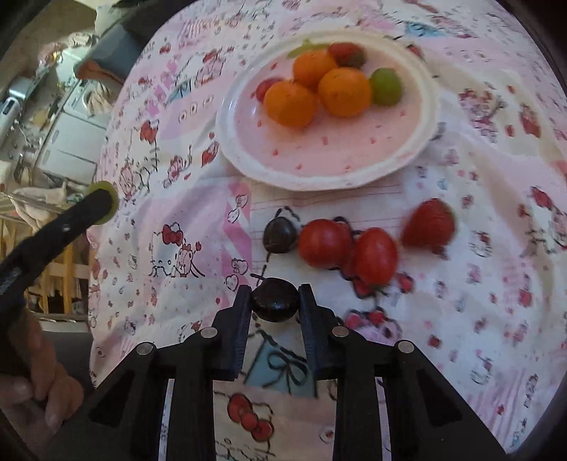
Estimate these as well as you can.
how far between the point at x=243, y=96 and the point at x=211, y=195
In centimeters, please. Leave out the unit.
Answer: 10.9
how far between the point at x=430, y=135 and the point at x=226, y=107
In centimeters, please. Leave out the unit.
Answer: 17.9
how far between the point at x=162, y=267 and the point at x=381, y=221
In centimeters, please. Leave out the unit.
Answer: 19.9
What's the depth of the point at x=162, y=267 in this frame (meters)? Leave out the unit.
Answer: 0.198
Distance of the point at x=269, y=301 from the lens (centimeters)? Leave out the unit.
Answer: 10.6
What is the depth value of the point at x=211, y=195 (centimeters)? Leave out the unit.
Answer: 18.9
